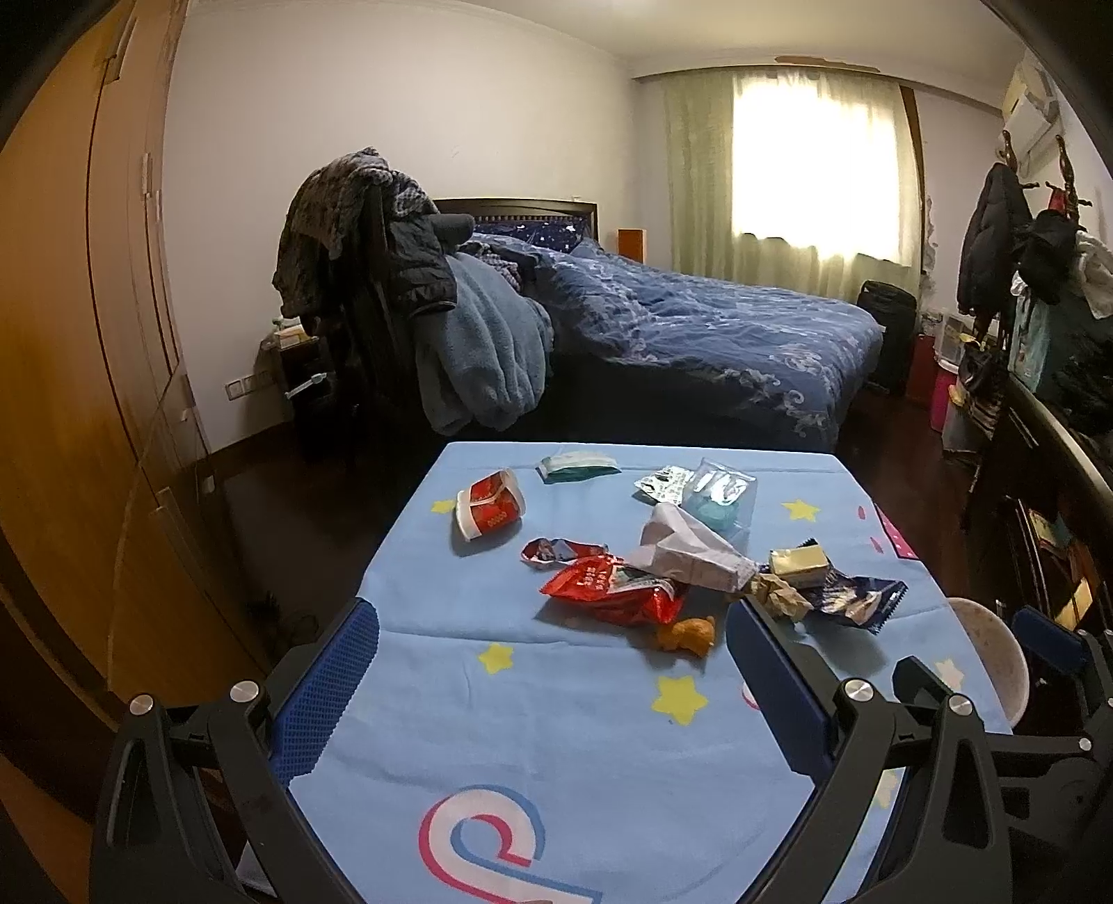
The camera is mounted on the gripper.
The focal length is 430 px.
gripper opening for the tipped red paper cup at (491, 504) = 68 mm.
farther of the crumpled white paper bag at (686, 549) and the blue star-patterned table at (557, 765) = The crumpled white paper bag.
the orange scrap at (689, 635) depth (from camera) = 276 mm.
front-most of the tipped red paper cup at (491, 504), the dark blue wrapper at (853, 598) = The dark blue wrapper.
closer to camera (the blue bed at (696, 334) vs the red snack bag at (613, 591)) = The red snack bag.
